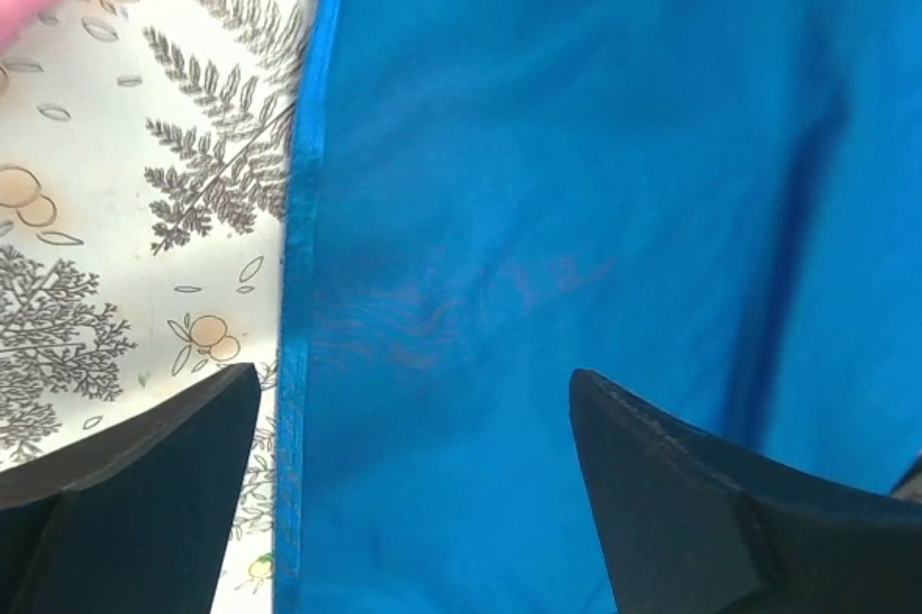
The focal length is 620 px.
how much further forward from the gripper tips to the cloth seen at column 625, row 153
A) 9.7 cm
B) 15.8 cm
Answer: A
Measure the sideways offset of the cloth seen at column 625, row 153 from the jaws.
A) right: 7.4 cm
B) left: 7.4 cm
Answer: A
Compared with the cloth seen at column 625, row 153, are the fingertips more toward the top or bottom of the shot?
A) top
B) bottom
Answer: B
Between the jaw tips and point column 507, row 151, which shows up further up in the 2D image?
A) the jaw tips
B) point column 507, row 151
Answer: B
